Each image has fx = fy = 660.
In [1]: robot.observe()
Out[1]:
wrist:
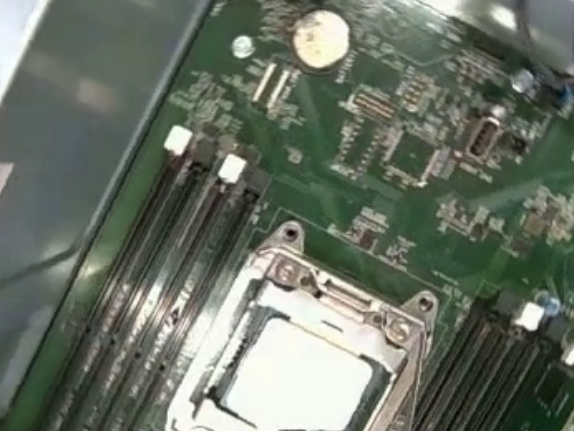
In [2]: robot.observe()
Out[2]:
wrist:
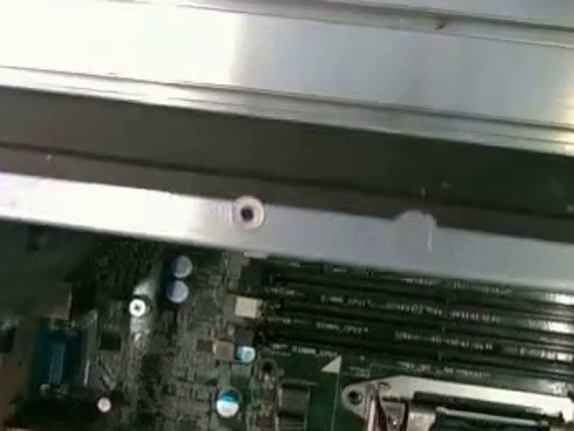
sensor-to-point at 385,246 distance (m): 0.091
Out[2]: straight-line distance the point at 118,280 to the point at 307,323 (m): 0.072
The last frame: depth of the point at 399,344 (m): 0.239
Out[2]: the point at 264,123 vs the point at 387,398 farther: point at 387,398
